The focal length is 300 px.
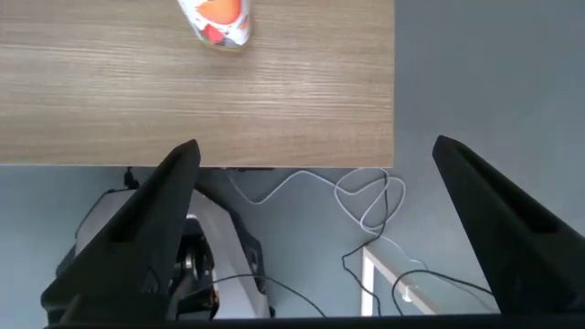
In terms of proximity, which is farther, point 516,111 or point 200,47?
point 516,111

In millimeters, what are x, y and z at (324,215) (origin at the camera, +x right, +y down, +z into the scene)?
(124, 199, 1136)

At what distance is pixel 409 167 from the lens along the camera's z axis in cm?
116.5

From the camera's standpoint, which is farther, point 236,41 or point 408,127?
point 408,127

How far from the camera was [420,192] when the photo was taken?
1178mm

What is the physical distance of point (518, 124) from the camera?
1.186 m

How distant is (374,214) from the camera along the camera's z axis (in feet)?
3.799

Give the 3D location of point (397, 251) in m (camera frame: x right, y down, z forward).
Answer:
(0.412, 0.350, 1.172)

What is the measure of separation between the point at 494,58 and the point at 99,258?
1.423 meters

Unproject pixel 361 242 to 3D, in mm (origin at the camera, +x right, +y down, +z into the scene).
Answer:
(267, 308, 1153)

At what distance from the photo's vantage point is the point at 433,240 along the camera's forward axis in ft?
3.928

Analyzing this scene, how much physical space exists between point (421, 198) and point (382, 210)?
0.553 ft

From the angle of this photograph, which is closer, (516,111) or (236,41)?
(236,41)

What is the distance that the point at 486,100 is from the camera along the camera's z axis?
1163 millimetres

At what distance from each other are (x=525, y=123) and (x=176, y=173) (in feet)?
4.792

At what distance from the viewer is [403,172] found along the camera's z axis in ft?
3.820

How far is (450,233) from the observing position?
1206 mm

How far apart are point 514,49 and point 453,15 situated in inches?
10.75

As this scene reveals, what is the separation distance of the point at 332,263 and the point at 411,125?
0.611 metres

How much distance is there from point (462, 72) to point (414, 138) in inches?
12.34

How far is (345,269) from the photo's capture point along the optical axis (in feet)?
3.765
